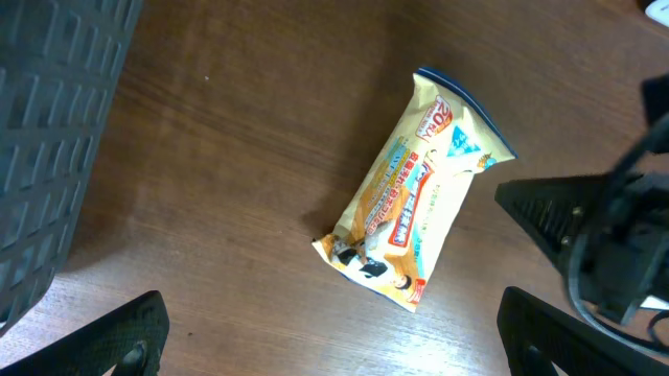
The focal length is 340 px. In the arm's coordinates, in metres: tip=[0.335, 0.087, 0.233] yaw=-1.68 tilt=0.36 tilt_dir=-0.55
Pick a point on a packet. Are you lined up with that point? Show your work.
Packet: at (384, 241)
Where the gripper would land: (296, 189)
Gap right in the image ≈ 0.074 m
Gap up in the image ≈ -0.039 m
Image right, in the arm's axes = (cos(yaw), sin(yaw)) = (cos(-1.68), sin(-1.68)) = (-0.109, -0.994)
Image up, in the arm's axes = (-sin(yaw), cos(yaw)) = (0.994, -0.109)
Move = gap right × image right + gap up × image up = 0.074 × (-0.109, -0.994) + (-0.039) × (0.994, -0.109) = (-0.047, -0.069) m
Target = tip + move = (0.335, 0.087) + (-0.047, -0.069) = (0.288, 0.018) m
Distance to move = √((-0.047)² + (-0.069)²) = 0.083 m
Lined up (within 0.02 m)? 0.083 ≥ 0.02, so no
